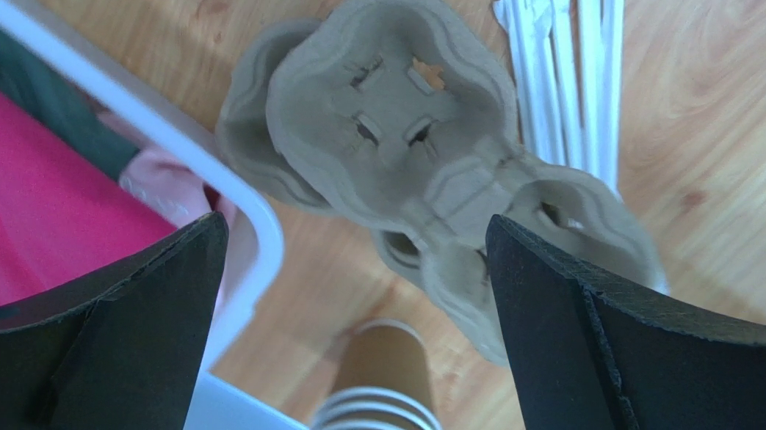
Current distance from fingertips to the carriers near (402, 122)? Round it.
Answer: 13 cm
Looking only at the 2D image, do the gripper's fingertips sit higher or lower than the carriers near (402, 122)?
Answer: lower
